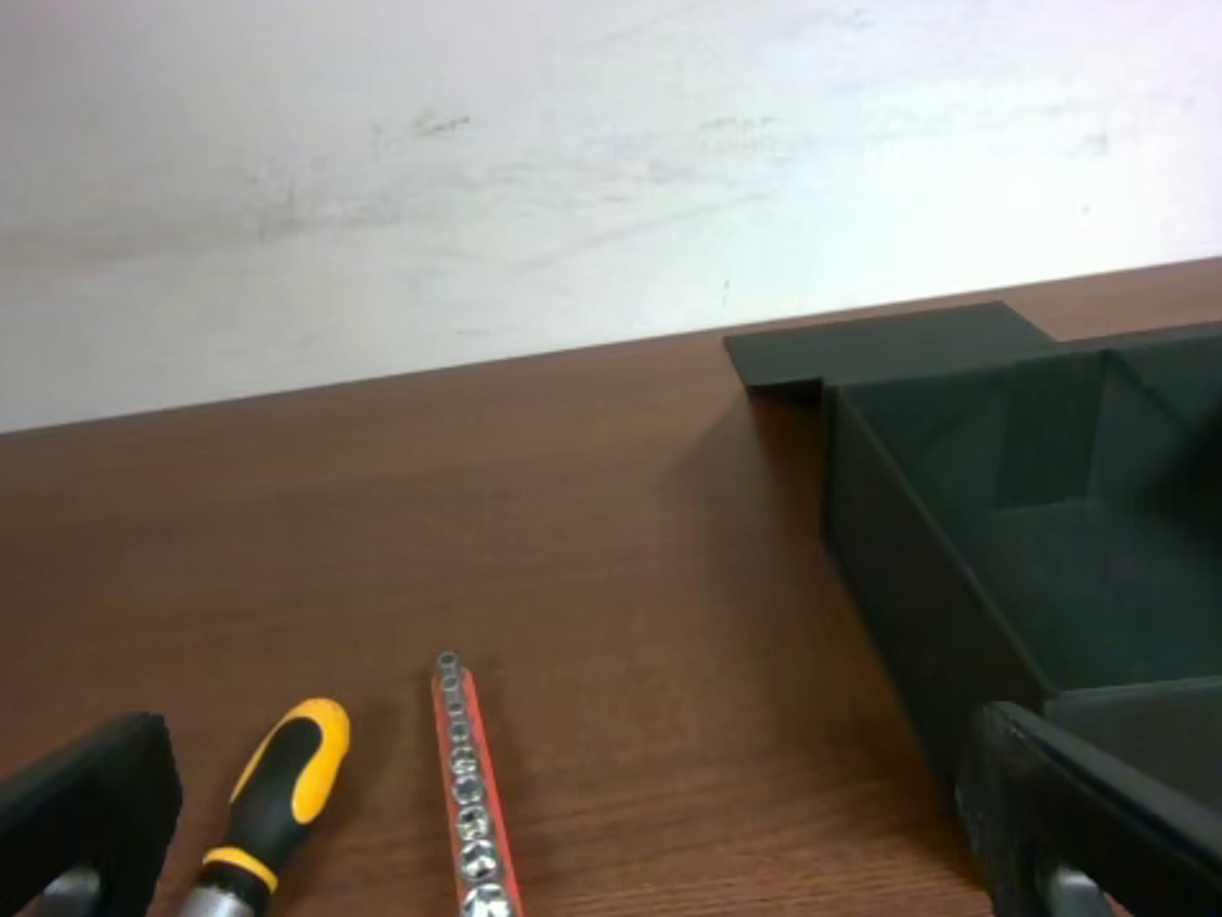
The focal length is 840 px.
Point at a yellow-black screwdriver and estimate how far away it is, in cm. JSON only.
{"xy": [278, 802], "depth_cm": 26.5}
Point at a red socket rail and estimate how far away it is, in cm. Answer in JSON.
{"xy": [468, 815], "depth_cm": 26.1}
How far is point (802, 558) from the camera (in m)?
0.378
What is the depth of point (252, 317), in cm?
59.9
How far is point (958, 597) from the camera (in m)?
0.246
